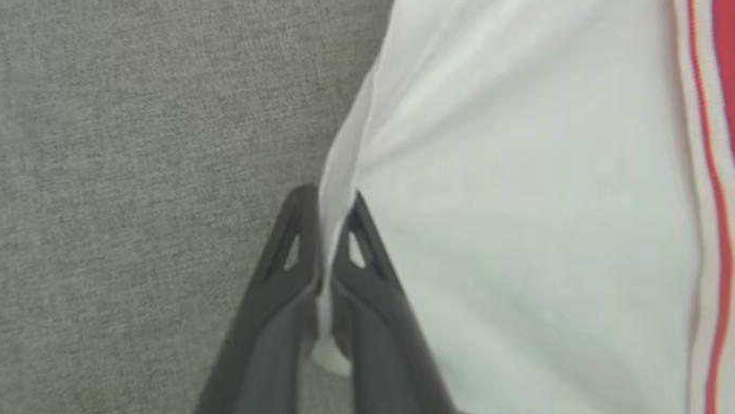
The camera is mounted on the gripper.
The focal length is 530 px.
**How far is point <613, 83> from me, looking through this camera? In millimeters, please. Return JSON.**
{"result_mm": 147}

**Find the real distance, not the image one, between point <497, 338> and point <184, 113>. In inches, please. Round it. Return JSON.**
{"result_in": 4}

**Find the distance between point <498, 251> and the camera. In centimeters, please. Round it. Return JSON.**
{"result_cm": 14}

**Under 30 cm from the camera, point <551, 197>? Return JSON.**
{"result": true}

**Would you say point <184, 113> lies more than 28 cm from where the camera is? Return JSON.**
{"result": false}

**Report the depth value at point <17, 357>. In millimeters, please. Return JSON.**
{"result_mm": 127}

